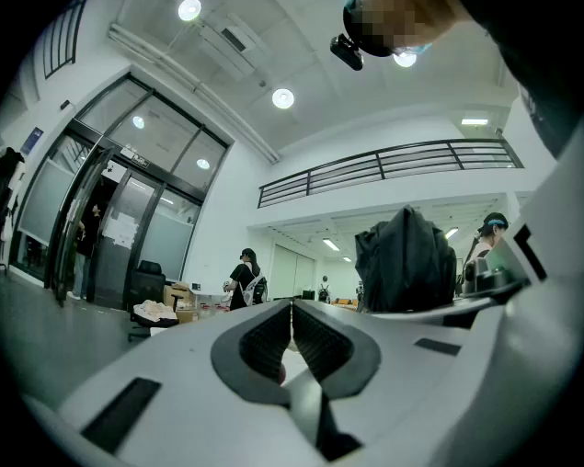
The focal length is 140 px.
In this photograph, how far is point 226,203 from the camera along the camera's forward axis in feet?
10.018

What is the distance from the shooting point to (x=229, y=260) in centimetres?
300.2

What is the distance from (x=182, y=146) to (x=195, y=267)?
106.98 inches

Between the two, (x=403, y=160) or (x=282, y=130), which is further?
(x=282, y=130)

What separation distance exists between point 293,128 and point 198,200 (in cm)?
308.0

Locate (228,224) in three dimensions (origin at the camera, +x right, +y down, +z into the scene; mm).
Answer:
(-1476, -202, 3060)

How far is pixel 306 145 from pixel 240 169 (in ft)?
6.507

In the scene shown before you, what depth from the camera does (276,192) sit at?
345.0 centimetres

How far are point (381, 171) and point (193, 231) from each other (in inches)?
154.75

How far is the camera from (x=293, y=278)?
17.630ft

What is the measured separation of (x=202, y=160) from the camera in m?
2.826

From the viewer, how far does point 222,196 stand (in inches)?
116.92

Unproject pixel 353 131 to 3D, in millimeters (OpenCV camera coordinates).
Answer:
(1537, -2544, 2834)

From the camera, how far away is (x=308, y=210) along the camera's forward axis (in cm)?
261.0

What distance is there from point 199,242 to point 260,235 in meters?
1.683

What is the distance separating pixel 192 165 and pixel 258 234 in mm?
2432

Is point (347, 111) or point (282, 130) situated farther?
point (282, 130)

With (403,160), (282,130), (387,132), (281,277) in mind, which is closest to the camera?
(403,160)

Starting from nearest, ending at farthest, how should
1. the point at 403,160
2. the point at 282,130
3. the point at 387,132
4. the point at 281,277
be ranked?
the point at 403,160 → the point at 387,132 → the point at 282,130 → the point at 281,277

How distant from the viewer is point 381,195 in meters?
1.948

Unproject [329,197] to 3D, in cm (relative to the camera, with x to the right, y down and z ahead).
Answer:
(69.2, -66.9, 245.2)

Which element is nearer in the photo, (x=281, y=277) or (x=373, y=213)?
(x=373, y=213)

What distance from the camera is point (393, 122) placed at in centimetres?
229.8
